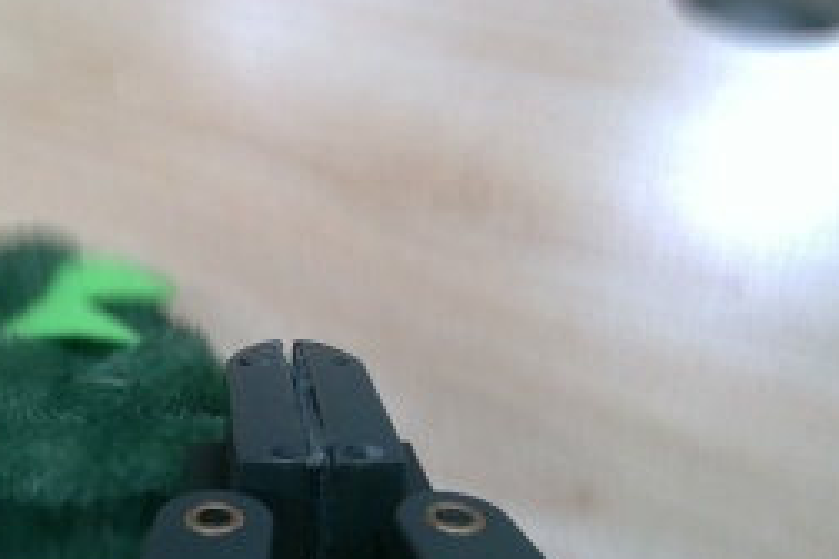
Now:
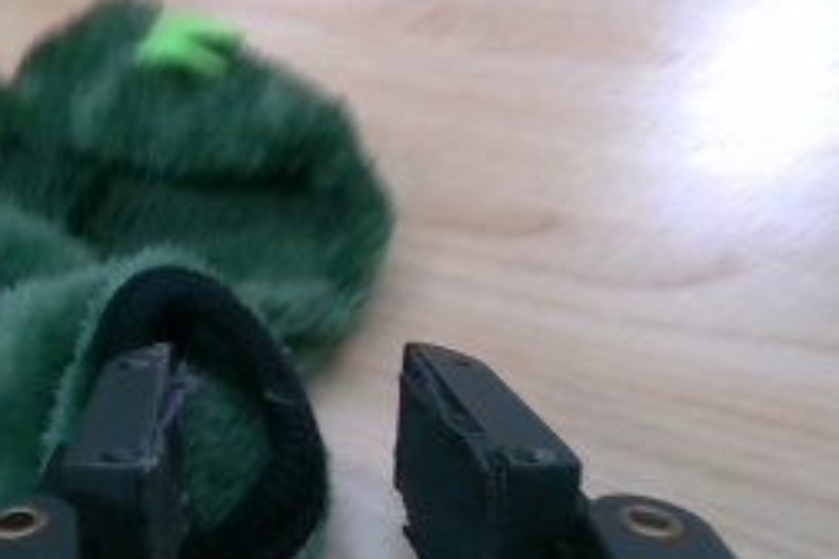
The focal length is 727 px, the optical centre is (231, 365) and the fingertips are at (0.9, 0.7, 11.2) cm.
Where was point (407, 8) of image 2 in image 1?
[434, 171]
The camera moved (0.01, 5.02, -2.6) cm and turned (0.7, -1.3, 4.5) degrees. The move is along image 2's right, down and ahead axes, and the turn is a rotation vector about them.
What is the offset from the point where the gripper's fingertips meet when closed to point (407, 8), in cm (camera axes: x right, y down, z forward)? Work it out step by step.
Same point in image 1: (434, 171)
Lens distortion: small
Corrected for the turn = (434, 171) rotated by (-0.7, 1.3, -4.5) degrees = (436, 163)
Shift in y = 163 - 8 = 155 px
Pixels from centre = 163 - 365 = -202 px
Depth = (focal length * move down - pixels from centre * move ahead) / shift = (727 * 5.02 - (-202) * (-2.6)) / 155 = (3649.54 - 525.2) / 155 = 3124.34 / 155 = 20.2 cm
Right of the camera = (x - centre x) * depth / focal length = (407 - 231) * 20.2 / 727 = 4.9 cm
Down from the camera = (y - centre y) * depth / focal length = (8 - 365) * 20.2 / 727 = -9.9 cm
From the fingertips = (right, down, depth) - fingertips = (4.9, -9.9, 20.2) - (0.9, 0.7, 11.2) = (4.0, -10.6, 9.0) cm
Between the fingers? no
